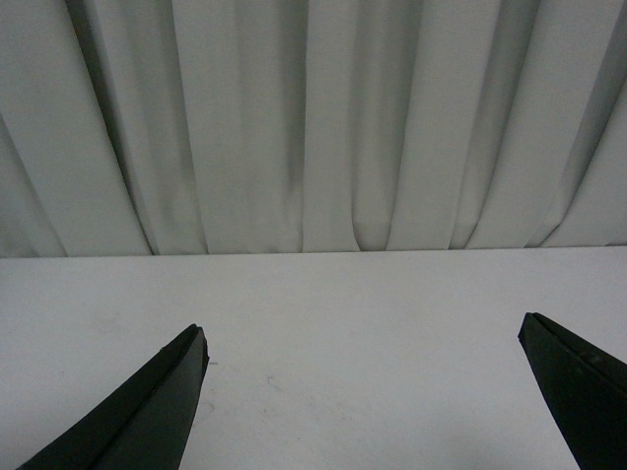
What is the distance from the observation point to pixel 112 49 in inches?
17.28

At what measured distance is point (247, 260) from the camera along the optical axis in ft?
2.018

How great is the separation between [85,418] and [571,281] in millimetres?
635

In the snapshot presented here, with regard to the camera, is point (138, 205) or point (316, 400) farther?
point (138, 205)

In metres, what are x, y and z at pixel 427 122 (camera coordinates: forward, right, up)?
(0.478, 0.139, 0.137)

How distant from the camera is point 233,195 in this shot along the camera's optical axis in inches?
21.83

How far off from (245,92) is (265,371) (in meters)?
0.323

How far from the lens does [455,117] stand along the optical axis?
0.473 metres

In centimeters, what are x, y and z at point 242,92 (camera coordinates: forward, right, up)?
(46.7, -8.5, 17.0)

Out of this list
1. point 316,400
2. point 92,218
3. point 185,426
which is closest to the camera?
point 185,426

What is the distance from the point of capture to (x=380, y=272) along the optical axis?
1.903ft

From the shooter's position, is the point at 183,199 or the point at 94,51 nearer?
the point at 94,51

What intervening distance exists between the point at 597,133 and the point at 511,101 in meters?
0.130

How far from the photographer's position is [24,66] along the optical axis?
44.8cm

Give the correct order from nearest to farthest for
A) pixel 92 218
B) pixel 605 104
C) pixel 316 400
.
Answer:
pixel 316 400 → pixel 605 104 → pixel 92 218

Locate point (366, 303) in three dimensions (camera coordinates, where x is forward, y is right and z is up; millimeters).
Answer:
(520, 70, -92)

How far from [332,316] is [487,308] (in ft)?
0.664

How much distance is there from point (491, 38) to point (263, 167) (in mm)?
305

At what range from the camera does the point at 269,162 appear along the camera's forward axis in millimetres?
526

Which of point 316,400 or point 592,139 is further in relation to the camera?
point 592,139

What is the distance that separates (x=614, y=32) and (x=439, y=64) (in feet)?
0.628

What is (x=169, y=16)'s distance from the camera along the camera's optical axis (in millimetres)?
434

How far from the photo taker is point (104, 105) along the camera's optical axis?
1.635ft
